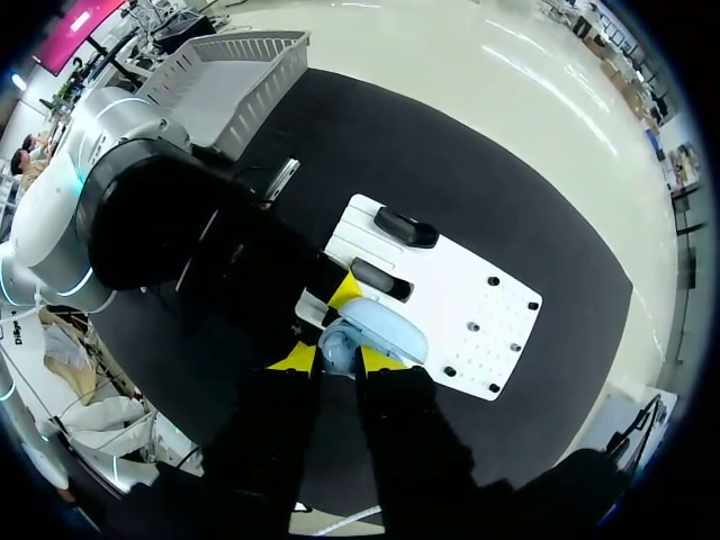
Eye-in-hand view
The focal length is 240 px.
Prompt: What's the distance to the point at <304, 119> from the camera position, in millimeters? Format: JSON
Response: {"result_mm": 287}

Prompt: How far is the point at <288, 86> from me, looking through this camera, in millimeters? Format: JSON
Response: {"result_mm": 287}

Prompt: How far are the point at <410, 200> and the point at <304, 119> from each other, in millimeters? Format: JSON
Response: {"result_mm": 185}

